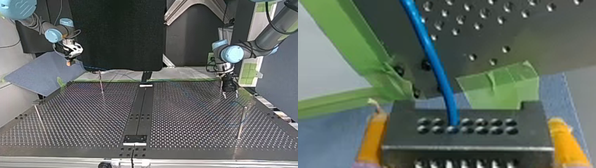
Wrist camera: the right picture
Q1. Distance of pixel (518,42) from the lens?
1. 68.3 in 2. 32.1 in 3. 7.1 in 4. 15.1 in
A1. 4. 15.1 in

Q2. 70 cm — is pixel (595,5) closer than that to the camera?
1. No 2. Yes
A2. 2. Yes

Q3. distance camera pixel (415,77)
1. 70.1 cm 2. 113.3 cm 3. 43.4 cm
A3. 3. 43.4 cm

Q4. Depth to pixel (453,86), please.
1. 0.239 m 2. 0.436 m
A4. 2. 0.436 m

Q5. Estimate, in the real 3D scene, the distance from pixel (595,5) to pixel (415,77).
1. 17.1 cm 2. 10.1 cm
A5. 1. 17.1 cm

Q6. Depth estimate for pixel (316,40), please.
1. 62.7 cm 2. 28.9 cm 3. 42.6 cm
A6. 3. 42.6 cm

